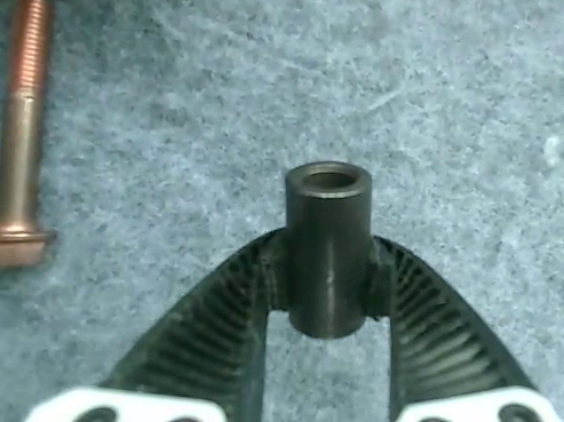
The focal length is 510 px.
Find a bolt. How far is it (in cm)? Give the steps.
Position in the image: (15, 241)
Edges: (16, 6), (16, 265)
Span in pixels = 265 - 6 = 259 px
Actual span ≈ 7.2 cm
Distance = focal length × actual span / span in pixels = 510 × 7.2 / 259 = 14.2 cm
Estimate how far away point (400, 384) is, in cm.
8.1
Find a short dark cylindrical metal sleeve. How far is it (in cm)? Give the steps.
Position in the image: (327, 193)
Edges: (329, 162), (329, 337)
Span in pixels = 337 - 162 = 175 px
Actual span ≈ 3.8 cm
Distance = focal length × actual span / span in pixels = 510 × 3.8 / 175 = 11.1 cm
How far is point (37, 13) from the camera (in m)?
0.144
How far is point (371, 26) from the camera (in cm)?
15.7
